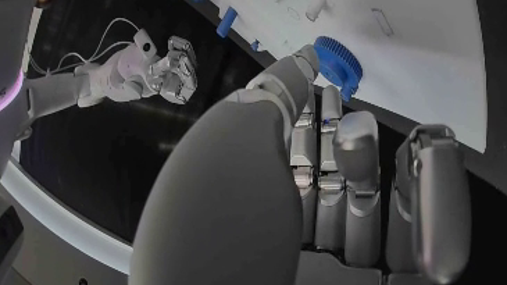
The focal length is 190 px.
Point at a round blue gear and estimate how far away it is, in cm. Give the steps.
Location: (339, 63)
Endpoints: (316, 39), (358, 88)
Span in the image = sqrt((358 - 316)**2 + (88 - 39)**2) = 65 px
Actual span ~ 6.1 cm
Depth = focal length * actual span / span in the image = 190 * 6.1 / 65 = 17.8 cm
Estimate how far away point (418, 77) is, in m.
0.12
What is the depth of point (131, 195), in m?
0.90
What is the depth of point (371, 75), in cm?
17.2
